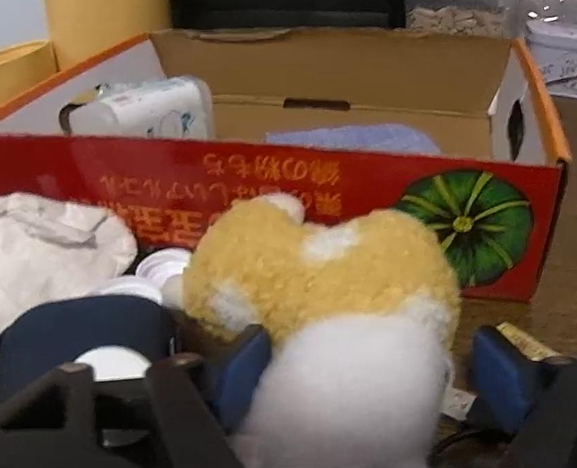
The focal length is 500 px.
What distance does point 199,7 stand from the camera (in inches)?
22.45

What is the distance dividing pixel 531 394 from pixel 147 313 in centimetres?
13.3

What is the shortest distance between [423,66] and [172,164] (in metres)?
0.246

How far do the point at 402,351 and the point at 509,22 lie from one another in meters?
0.469

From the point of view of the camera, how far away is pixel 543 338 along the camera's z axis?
193 mm

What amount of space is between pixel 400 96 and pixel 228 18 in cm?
27.0

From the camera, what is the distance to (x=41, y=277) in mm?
218

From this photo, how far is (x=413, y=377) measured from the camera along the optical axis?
0.366 ft

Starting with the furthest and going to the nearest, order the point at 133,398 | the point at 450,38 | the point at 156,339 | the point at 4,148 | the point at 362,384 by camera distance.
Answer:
the point at 450,38, the point at 4,148, the point at 156,339, the point at 362,384, the point at 133,398

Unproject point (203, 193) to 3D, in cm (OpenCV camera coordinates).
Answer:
(-3.9, -1.8, 22.8)

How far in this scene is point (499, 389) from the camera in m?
0.097

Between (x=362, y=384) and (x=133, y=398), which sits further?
(x=362, y=384)

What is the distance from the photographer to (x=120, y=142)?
0.742 feet

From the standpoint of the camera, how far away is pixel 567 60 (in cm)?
41.6

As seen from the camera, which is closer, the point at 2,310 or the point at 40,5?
the point at 2,310

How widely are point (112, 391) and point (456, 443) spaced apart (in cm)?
12.0

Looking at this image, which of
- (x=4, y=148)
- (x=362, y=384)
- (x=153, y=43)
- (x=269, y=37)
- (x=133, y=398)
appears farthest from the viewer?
(x=153, y=43)

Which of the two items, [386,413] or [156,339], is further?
[156,339]

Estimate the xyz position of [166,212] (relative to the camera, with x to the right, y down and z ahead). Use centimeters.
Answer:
(-6.0, -1.0, 24.3)

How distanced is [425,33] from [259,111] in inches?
6.10

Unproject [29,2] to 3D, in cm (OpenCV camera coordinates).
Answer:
(-50.8, -42.3, 80.4)

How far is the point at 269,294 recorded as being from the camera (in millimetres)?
152

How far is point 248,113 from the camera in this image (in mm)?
431
